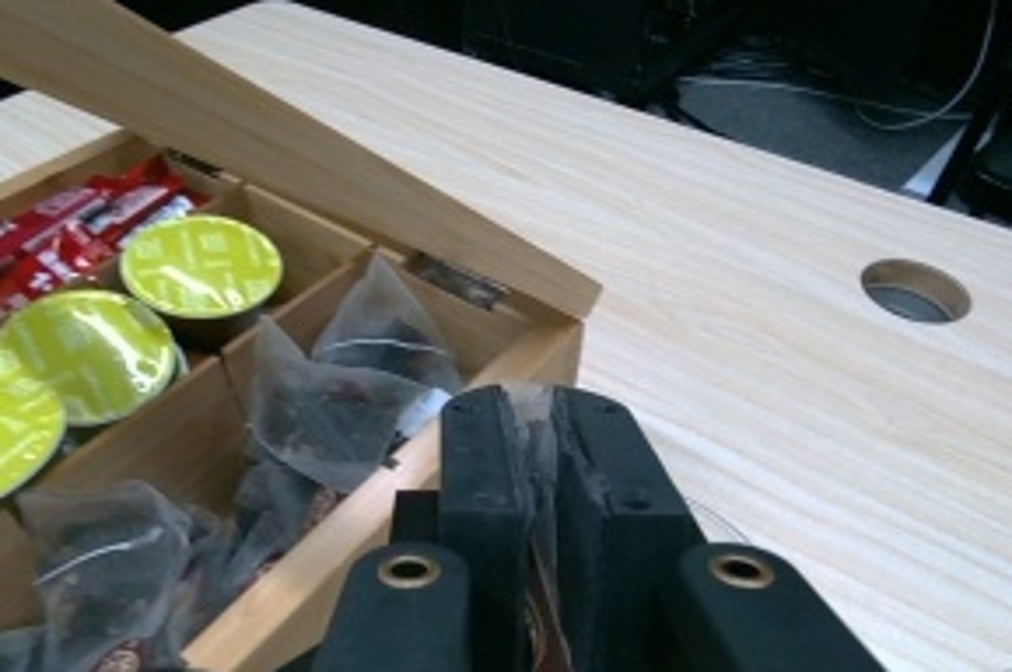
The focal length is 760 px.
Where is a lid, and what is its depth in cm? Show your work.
Position in the image: (159, 92)
Edges: (182, 149), (217, 65)
Span in the image = √((217 - 182)² + (149 - 65)²) = 91 px
Actual span ≈ 1.5 cm
Depth = focal length · actual span / span in the image = 760 · 1.5 / 91 = 12.5 cm
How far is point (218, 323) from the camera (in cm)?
25.4
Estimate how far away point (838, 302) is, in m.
0.362
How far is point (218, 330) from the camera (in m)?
0.256
